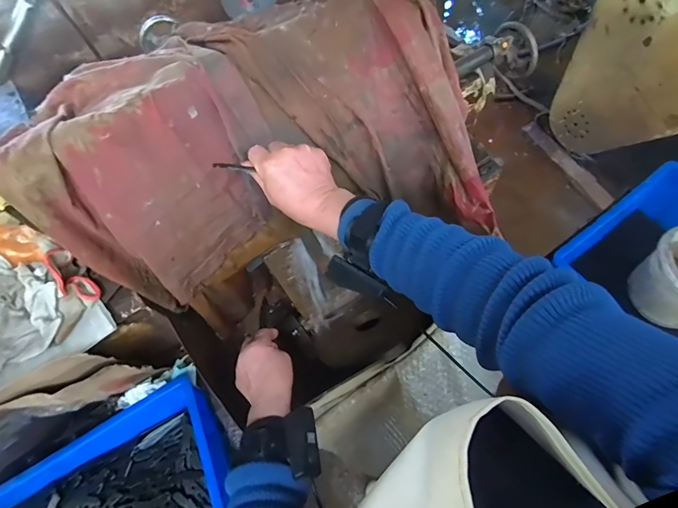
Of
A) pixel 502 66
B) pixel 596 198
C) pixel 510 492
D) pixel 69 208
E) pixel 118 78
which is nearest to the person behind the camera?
pixel 510 492

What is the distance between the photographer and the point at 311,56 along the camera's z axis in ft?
1.710

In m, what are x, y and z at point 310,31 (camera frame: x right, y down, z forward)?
(-0.036, -0.286, 0.518)

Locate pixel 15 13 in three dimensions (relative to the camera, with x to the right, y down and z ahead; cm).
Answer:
(-134.5, -100.7, 175.0)

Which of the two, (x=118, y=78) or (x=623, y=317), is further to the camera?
(x=118, y=78)

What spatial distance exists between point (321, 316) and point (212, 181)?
316mm

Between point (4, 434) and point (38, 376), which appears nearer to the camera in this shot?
point (38, 376)

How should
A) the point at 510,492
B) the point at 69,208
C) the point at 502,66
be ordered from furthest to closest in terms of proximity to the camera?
the point at 502,66
the point at 69,208
the point at 510,492

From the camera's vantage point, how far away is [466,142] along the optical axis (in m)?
0.581

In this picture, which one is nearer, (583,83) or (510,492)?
(510,492)

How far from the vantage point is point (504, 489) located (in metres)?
0.242

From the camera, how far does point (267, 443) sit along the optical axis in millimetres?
456

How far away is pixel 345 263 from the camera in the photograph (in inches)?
17.01

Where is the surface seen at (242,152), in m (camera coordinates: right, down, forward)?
(-0.118, -0.126, 0.500)

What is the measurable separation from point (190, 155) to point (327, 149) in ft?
0.577

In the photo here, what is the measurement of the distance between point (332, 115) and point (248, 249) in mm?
221

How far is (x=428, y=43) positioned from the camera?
1.790ft

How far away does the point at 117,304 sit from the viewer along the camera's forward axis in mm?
581

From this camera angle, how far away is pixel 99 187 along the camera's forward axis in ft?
1.546

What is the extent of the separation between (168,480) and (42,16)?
2024 mm

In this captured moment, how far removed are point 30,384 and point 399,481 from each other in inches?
18.22

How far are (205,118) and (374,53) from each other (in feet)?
0.809

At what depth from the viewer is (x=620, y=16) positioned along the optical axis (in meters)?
1.089
